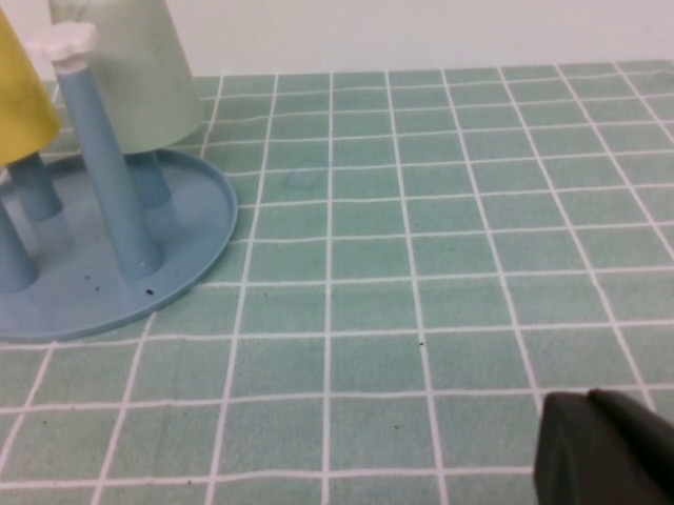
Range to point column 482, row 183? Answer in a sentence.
Point column 482, row 183 lies at roughly 39.1 centimetres from the camera.
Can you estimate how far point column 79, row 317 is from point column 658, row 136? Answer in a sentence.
The distance of point column 658, row 136 from point column 79, row 317 is about 37.2 centimetres.
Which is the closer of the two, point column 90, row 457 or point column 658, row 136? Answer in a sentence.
Between point column 90, row 457 and point column 658, row 136, the lens is nearest to point column 90, row 457.
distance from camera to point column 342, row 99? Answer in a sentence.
The estimated depth of point column 342, row 99 from the camera is 47.6 centimetres.
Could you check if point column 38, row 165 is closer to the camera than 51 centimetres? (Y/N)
Y
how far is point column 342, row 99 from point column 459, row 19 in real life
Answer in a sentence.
The direct distance between point column 459, row 19 and point column 342, row 99 works out to 10.7 centimetres.
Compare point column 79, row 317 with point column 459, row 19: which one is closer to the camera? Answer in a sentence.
Comparing point column 79, row 317 and point column 459, row 19, the smaller distance from the camera belongs to point column 79, row 317.
